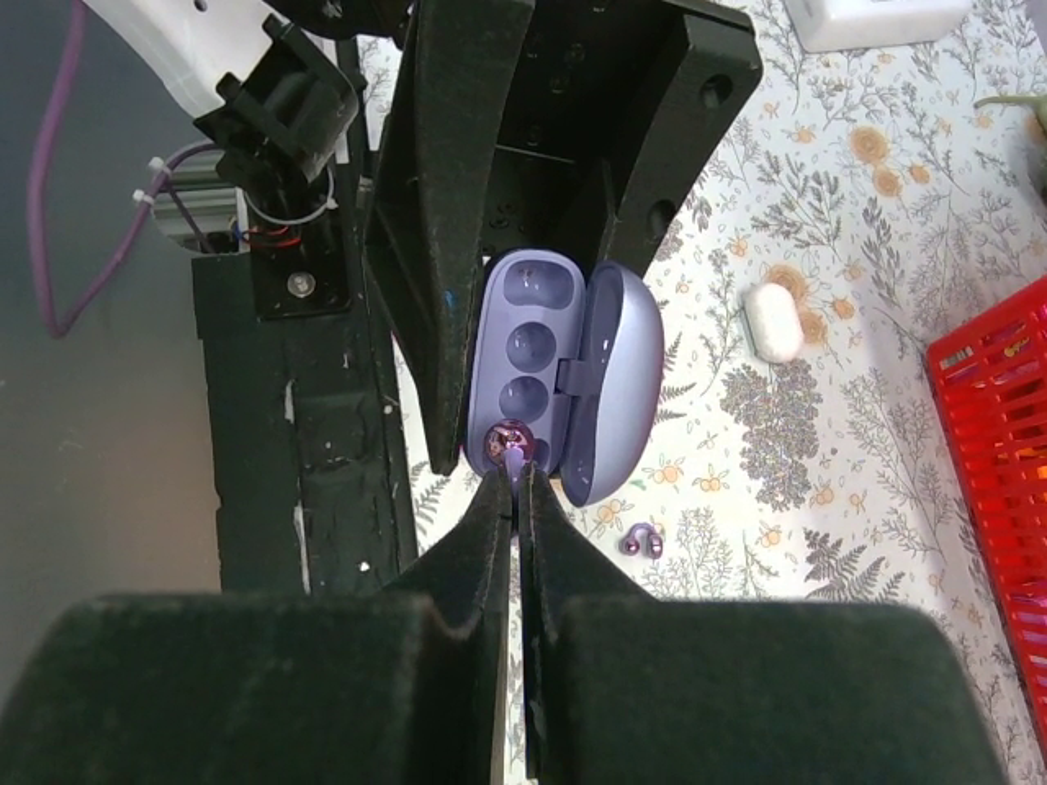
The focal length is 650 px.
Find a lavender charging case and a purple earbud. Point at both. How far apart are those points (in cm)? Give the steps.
Lavender charging case: at (561, 344), depth ~ 16.8 cm
Purple earbud: at (630, 543), depth ~ 47.4 cm
Difference across the image ~ 13.9 cm
Depth difference = 47.4 - 16.8 = 30.6 cm
Distance = sqrt(difference across the image**2 + depth difference**2) = sqrt(13.9**2 + 30.6**2) = 33.6 cm
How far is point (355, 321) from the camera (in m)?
0.49
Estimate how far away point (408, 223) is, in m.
0.18
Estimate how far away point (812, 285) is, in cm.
55.5
